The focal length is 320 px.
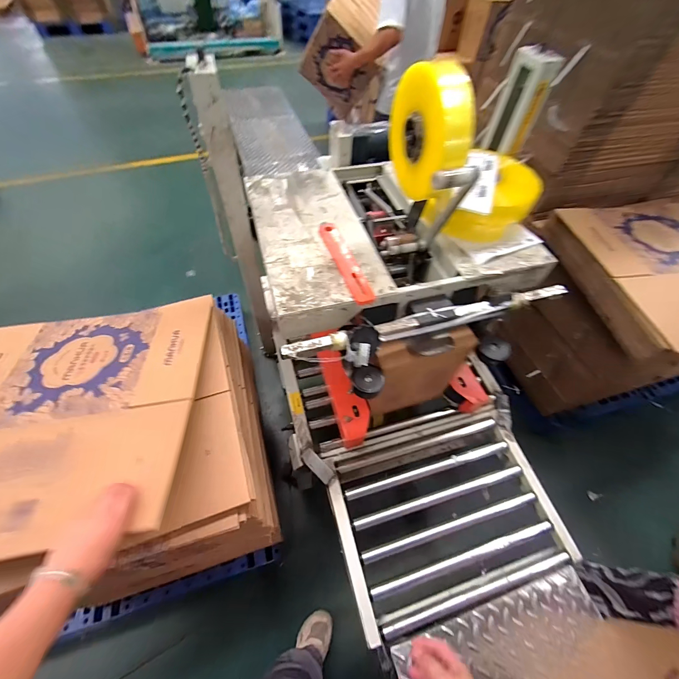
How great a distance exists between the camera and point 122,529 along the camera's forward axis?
486mm

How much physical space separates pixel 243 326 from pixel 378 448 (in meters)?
1.042

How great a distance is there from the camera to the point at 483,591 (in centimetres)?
78.0

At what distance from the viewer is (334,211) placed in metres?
0.848

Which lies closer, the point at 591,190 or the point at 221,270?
the point at 591,190

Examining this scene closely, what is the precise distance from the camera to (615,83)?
0.976 meters

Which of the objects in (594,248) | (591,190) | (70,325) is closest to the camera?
(70,325)

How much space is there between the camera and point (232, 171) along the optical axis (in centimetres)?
72.6

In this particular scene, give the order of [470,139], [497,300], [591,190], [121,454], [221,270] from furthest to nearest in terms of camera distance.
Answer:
[221,270], [591,190], [497,300], [121,454], [470,139]

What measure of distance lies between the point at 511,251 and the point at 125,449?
0.940m

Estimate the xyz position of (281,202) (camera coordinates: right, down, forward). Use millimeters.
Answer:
(-159, -376, 878)

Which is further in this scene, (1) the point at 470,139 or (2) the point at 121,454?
(2) the point at 121,454

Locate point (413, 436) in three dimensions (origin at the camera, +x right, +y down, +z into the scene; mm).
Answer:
(229, 301, 995)

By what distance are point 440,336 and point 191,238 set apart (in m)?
1.873

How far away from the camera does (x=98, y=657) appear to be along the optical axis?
40.77 inches

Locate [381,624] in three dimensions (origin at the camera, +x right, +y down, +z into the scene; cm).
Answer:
(9.9, 66.8, 75.2)

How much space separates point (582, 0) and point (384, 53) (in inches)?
36.81

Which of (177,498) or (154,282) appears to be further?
(154,282)

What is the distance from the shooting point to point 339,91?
1.859 meters

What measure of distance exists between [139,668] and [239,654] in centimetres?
31.6

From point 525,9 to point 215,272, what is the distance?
1879 millimetres

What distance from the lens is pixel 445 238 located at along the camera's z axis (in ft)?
2.661

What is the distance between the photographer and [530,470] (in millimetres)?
959
